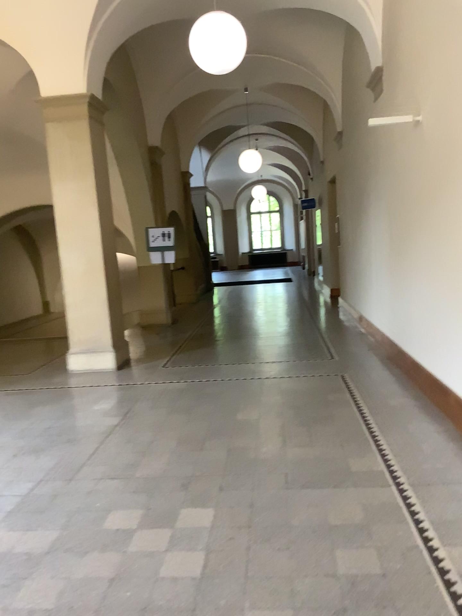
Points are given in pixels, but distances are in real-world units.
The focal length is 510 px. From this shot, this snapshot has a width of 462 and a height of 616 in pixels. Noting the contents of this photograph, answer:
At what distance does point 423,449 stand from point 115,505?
2.06 meters

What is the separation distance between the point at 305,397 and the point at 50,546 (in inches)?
110

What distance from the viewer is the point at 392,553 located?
7.87 feet

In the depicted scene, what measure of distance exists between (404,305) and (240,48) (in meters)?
2.70

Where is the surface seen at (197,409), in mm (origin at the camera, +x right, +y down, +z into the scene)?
(-294, 973, 4621)

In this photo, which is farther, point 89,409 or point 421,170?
point 89,409

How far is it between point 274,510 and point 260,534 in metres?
0.25

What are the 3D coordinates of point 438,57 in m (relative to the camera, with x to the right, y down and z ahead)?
(1.49, -1.74, 3.66)

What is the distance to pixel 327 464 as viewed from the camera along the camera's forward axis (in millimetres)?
3406

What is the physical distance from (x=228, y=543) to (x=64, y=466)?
150 cm

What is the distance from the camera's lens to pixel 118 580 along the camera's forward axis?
230 cm

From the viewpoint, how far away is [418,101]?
158 inches

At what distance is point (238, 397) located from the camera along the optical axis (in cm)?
492

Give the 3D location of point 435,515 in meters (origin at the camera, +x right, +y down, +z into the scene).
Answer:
(1.09, 1.13, 2.70)

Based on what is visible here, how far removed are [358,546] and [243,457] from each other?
4.00ft

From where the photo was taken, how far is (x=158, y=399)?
194 inches

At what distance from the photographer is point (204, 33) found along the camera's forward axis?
4180mm

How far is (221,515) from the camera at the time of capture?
282 cm

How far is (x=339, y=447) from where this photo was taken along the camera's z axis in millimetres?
3670
